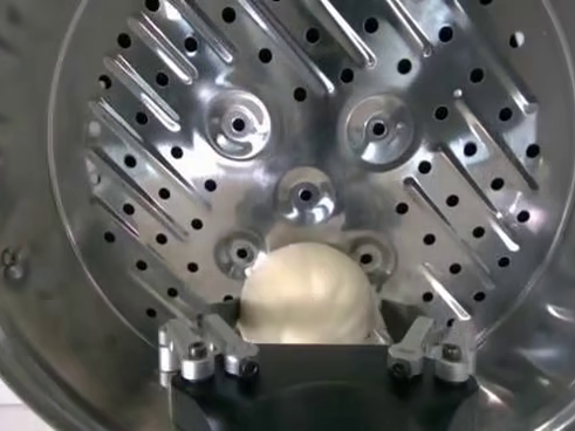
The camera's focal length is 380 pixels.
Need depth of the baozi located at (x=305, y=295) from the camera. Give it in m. ~0.217 m.
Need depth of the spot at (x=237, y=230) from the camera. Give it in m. ~0.220 m.
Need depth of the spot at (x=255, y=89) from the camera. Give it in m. ~0.194 m.
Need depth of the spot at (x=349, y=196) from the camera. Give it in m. ~0.208 m.
